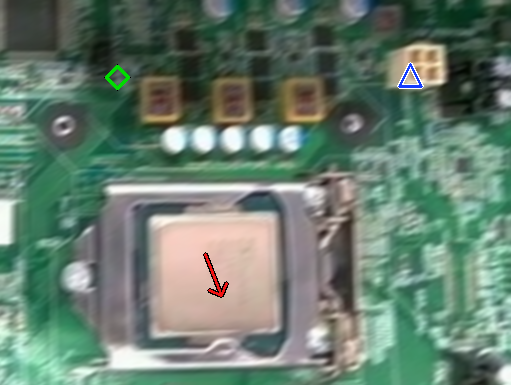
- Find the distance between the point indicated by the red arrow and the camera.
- 19.3cm
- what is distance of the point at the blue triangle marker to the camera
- 20.0cm
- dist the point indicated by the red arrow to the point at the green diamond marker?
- 6.1cm
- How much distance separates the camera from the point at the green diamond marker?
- 19.0cm
